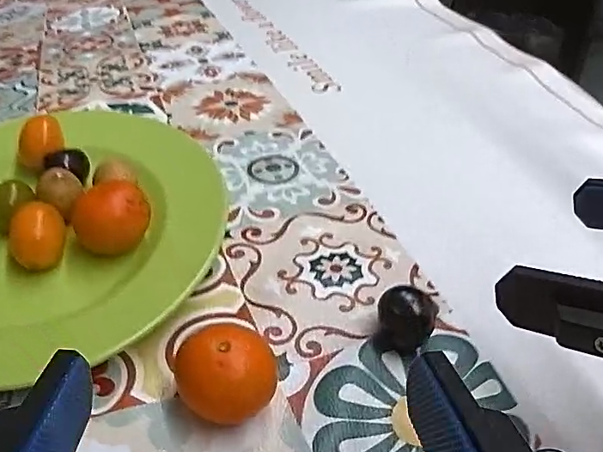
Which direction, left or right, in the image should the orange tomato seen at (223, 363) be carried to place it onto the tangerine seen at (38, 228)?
Left.
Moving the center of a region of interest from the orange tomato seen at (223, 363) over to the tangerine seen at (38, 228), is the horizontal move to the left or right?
Left.
